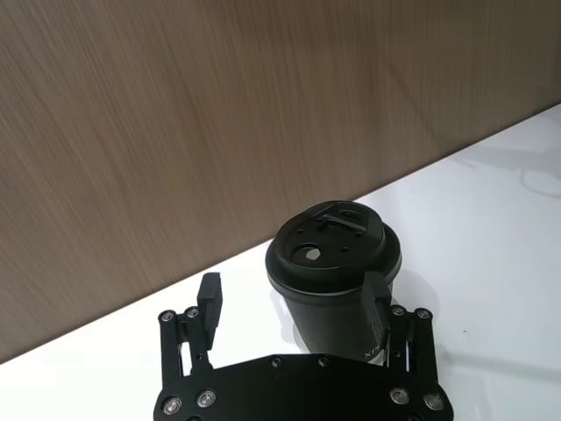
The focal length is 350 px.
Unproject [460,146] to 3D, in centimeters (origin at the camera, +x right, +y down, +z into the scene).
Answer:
(27.5, -10.1, 52.2)

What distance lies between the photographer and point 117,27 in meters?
0.267

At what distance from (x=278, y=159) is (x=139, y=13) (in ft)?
0.604

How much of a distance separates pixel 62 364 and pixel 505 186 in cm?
51.6

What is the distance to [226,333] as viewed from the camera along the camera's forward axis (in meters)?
0.309

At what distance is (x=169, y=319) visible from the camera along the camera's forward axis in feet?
0.490

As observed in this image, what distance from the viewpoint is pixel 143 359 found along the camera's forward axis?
30.4 centimetres

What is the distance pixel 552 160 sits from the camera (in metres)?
0.447

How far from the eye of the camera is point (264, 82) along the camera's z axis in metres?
0.338

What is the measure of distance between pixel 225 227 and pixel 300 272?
203 millimetres

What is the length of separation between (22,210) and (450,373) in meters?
0.357

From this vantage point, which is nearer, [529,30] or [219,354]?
[219,354]

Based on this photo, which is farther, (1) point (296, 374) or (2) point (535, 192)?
(2) point (535, 192)

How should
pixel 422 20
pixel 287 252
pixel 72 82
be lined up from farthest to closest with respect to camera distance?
pixel 422 20
pixel 72 82
pixel 287 252

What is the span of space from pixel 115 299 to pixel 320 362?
1.008ft

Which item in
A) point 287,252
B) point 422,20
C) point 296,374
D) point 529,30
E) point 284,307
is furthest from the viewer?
point 529,30

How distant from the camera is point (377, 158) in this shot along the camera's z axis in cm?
44.9

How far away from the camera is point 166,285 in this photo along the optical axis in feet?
1.255

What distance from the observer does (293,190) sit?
0.408 m

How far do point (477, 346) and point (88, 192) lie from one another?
340mm

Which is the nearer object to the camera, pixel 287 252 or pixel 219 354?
pixel 287 252

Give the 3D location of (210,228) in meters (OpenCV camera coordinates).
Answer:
(-0.075, 0.018, 0.378)

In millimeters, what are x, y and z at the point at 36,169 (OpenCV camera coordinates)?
(-201, -35, 282)
